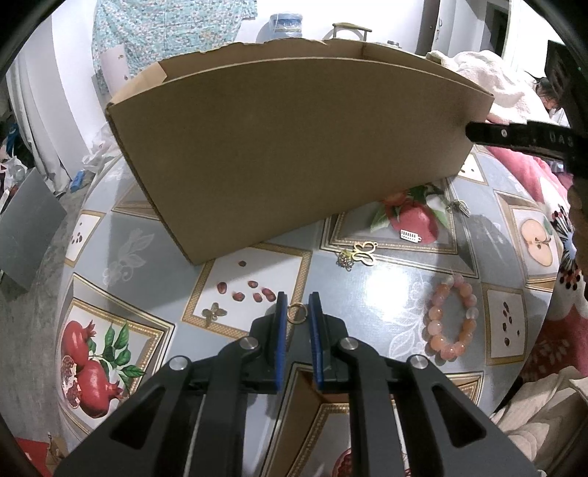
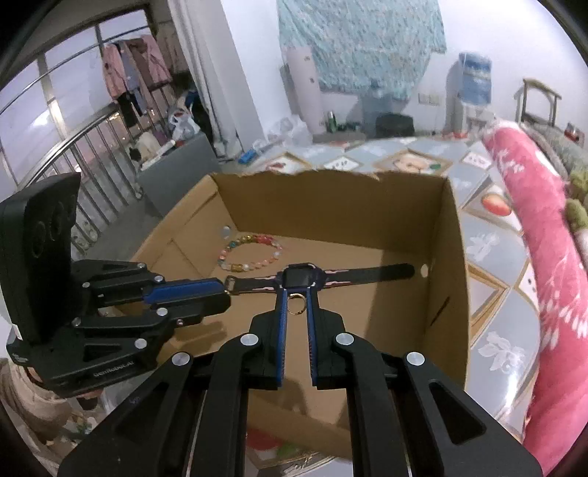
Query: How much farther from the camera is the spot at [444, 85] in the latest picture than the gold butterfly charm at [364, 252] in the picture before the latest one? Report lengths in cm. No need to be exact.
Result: 100cm.
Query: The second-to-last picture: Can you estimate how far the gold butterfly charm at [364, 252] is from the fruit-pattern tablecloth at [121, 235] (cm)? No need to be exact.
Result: 20cm.
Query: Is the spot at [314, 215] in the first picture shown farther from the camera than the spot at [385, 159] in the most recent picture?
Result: No.
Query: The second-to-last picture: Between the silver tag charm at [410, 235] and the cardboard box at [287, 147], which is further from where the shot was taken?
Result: The silver tag charm.
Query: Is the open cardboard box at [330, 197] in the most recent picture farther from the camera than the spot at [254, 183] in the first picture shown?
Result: Yes.
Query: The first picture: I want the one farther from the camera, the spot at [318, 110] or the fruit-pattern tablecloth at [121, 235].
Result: The fruit-pattern tablecloth at [121, 235].
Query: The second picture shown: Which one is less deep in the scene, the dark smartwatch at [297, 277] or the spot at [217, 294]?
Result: The spot at [217, 294].
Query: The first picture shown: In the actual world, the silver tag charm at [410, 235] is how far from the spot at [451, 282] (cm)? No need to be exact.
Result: 5cm.
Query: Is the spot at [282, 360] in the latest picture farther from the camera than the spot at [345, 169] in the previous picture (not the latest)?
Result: No.
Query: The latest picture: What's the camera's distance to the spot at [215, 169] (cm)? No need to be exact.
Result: 147cm.
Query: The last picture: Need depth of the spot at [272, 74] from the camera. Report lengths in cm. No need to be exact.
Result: 150cm.
